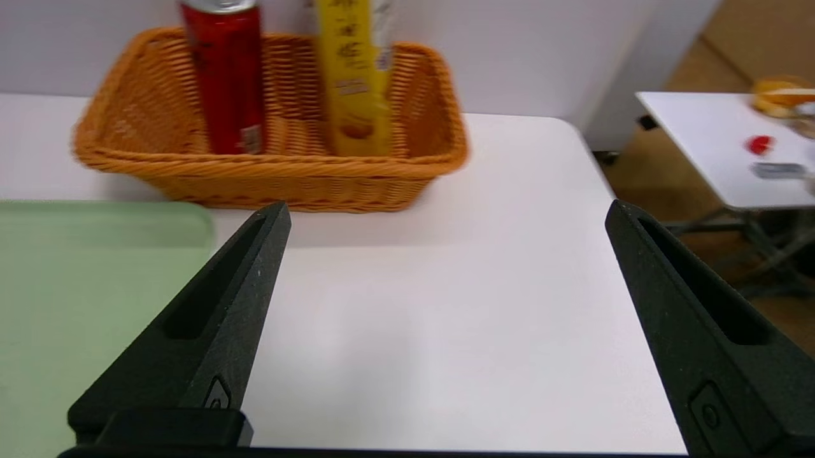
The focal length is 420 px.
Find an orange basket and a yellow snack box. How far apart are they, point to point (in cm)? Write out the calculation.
Orange basket: pixel (140, 135), depth ~ 35.0 cm
Yellow snack box: pixel (352, 20), depth ~ 32.0 cm
Difference across the image ~ 20.2 cm
Depth difference = 35.0 - 32.0 = 3.0 cm
Total distance = sqrt(difference across the image**2 + depth difference**2) = sqrt(20.2**2 + 3.0**2) = 20.4 cm
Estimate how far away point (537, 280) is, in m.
0.393
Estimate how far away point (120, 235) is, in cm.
35.4
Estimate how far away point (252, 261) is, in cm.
9.8
